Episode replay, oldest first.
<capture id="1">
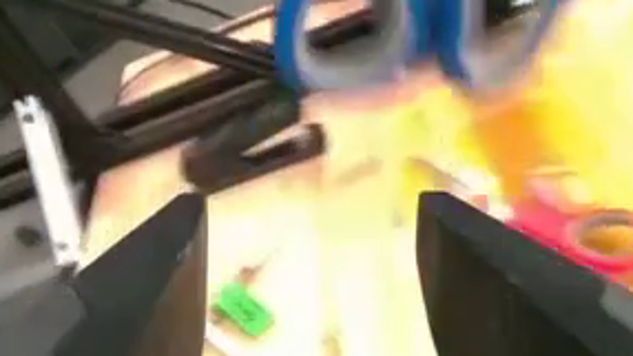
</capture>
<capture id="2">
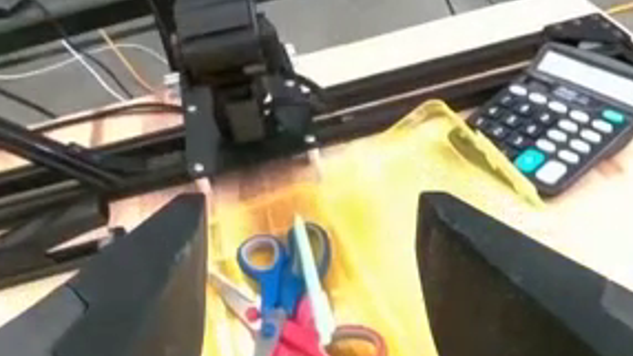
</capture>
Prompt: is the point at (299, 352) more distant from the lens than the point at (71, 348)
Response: yes

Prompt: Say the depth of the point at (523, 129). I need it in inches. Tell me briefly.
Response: Around 24.8in.

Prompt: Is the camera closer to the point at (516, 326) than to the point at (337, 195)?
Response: yes

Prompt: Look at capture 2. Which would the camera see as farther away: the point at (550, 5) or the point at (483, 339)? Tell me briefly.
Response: Looks like the point at (550, 5).

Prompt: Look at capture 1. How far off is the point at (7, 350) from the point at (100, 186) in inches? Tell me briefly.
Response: 25.0in or so.

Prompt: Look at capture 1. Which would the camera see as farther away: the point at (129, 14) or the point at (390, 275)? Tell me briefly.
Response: the point at (129, 14)

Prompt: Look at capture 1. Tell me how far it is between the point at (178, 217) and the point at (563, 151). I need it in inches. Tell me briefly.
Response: Close to 16.7in.

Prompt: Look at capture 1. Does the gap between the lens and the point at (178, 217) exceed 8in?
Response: no

